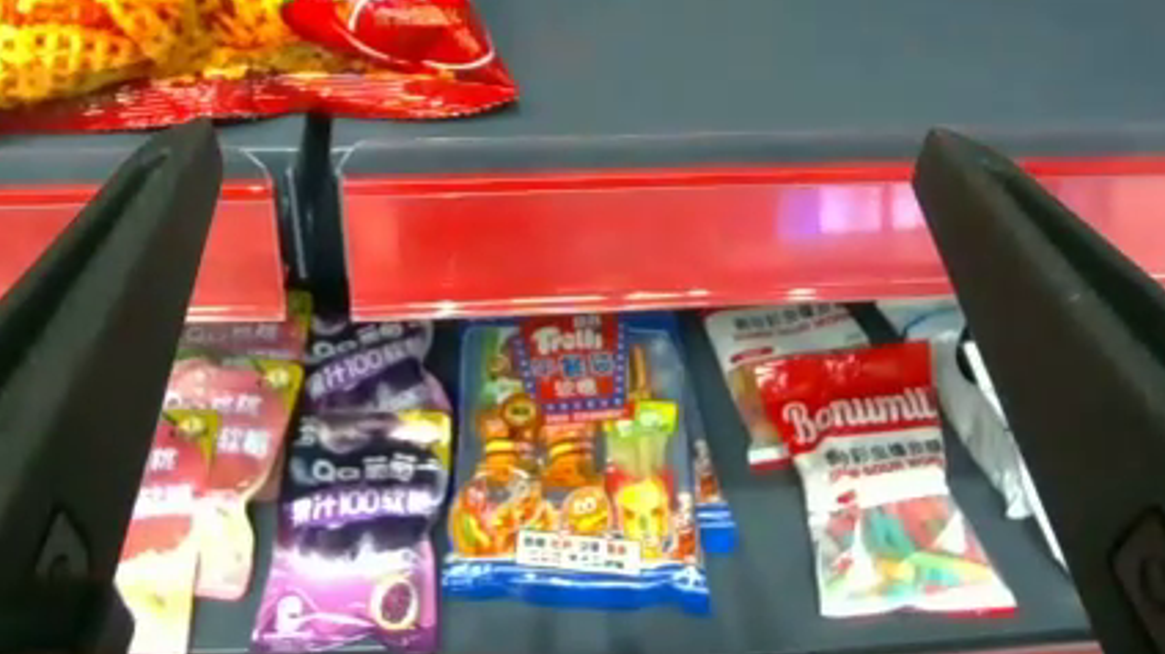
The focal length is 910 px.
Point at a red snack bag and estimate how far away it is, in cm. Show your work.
Position in the image: (853, 397)
Opposite edges: (847, 354), (918, 608)
Span in pixels = sqrt((918 - 847)^2 + (608 - 354)^2) = 264 px
Real span: about 14.0 cm
Distance = focal length * real span / span in pixels = 910 * 14.0 / 264 = 48.3 cm
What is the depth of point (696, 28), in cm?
25.3
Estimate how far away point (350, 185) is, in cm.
21.2
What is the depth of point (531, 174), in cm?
21.4
